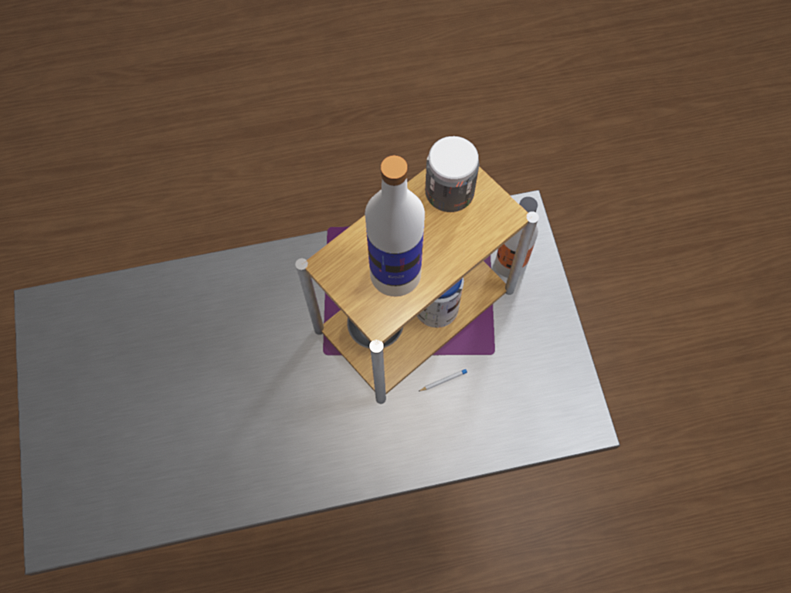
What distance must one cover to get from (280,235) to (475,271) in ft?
3.805

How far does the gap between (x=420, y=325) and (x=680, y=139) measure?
1.593 meters

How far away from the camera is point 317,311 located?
138.8 centimetres

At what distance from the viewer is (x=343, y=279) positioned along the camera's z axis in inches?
47.66

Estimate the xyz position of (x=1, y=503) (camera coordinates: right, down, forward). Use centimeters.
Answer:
(-108.0, 56.9, 224.7)

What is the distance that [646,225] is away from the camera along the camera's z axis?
8.388ft

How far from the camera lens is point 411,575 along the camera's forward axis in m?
2.171

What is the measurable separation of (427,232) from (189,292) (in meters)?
0.522

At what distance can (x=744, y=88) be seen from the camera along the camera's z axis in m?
2.748

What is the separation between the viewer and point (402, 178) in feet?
3.071

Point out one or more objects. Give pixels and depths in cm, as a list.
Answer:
- jar (451, 174): 115.8 cm
- bottle (395, 232): 101.7 cm

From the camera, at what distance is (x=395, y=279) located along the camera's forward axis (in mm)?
1141

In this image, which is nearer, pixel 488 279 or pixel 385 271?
pixel 385 271

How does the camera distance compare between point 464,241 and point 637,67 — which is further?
point 637,67

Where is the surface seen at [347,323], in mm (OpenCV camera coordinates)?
(-84, 47, 1450)

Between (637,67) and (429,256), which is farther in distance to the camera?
(637,67)

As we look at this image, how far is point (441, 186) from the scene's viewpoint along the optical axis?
1180mm

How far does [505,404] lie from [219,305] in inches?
21.66
